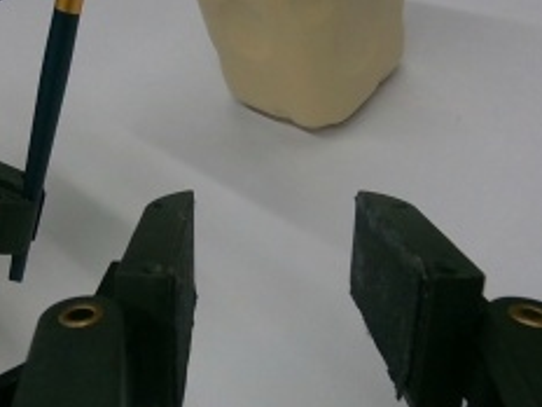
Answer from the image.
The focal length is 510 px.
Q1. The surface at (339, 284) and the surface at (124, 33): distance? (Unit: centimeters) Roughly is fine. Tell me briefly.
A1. Around 27 centimeters, point to point.

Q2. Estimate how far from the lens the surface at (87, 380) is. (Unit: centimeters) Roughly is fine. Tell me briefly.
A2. Looks like 6 centimeters.

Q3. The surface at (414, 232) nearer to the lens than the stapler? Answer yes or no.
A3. I can't see the stapler here.

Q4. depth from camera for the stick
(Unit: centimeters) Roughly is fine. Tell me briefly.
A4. Estimated at 15 centimeters.

